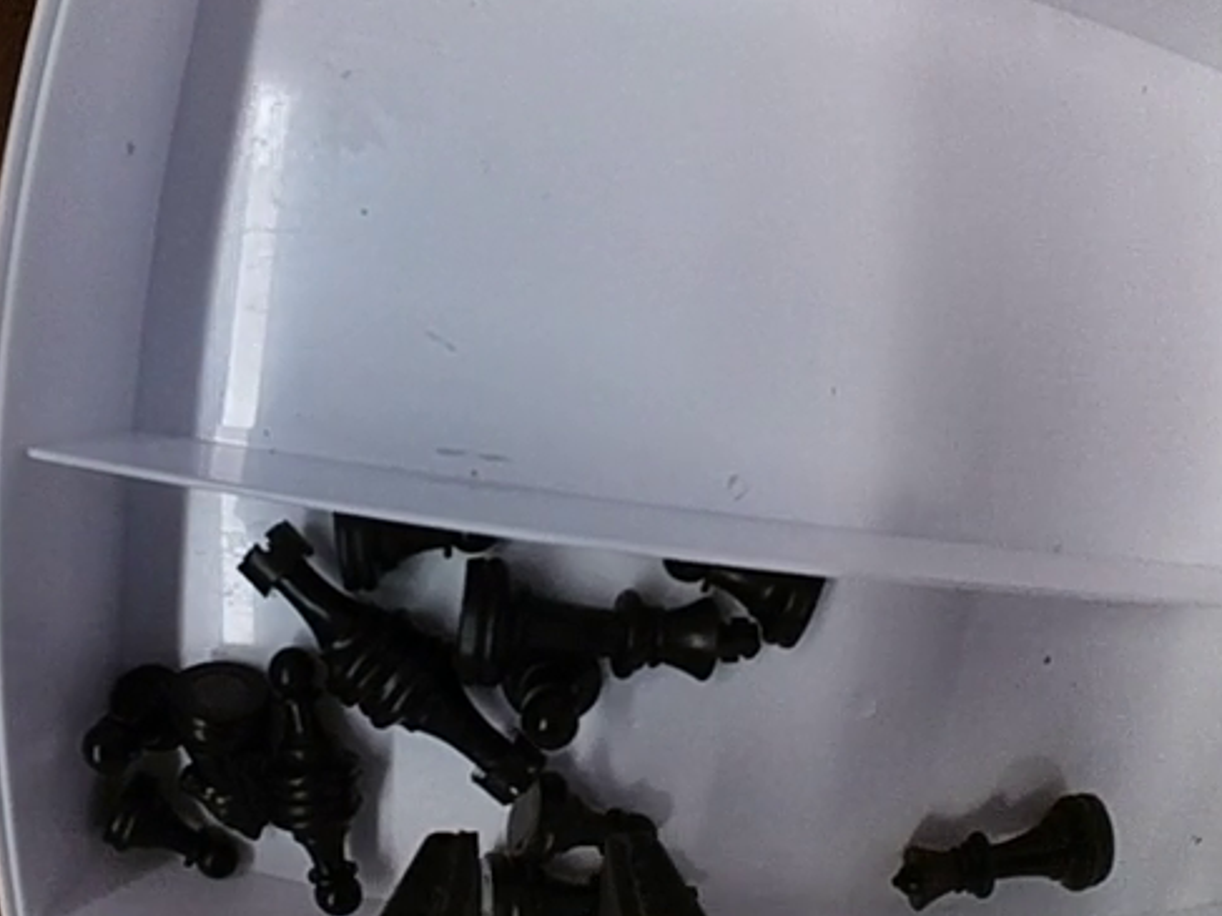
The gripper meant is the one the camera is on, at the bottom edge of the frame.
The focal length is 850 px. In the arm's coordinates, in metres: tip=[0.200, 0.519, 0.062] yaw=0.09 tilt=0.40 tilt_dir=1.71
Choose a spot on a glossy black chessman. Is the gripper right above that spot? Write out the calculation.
Glossy black chessman: pixel (1070, 852)
Where the gripper would land: (544, 764)
Gap right in the image: about 0.095 m
Gap up in the image: about -0.027 m
Image right, in the arm's axes = (cos(yaw), sin(yaw)) = (cos(0.09), sin(0.09)) = (0.996, 0.090)
Image up, in the arm's axes = (-sin(yaw), cos(yaw)) = (-0.090, 0.996)
Move = gap right * image right + gap up * image up = 0.095 * (0.996, 0.090) + (-0.027) * (-0.090, 0.996) = (0.097, -0.018) m
Goal = tip + move = (0.200, 0.519) + (0.097, -0.018) = (0.297, 0.501) m
Length of the move = sqrt(0.097^2 + (-0.018)^2) = 0.099 m
Lined up (within 0.02 m)? 0.099 >= 0.02, so no
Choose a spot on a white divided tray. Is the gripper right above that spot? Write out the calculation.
White divided tray: pixel (819, 199)
Where the gripper would land: (544, 764)
Gap right in the image: about 0.045 m
Gap up in the image: about 0.087 m
Image right, in the arm's axes = (cos(yaw), sin(yaw)) = (cos(0.09), sin(0.09)) = (0.996, 0.090)
Image up, in the arm's axes = (-sin(yaw), cos(yaw)) = (-0.090, 0.996)
Move = gap right * image right + gap up * image up = 0.045 * (0.996, 0.090) + 0.087 * (-0.090, 0.996) = (0.037, 0.091) m
Goal = tip + move = (0.200, 0.519) + (0.037, 0.091) = (0.237, 0.610) m
Length of the move = sqrt(0.037^2 + 0.091^2) = 0.098 m
Lined up (within 0.02 m)? 0.098 >= 0.02, so no
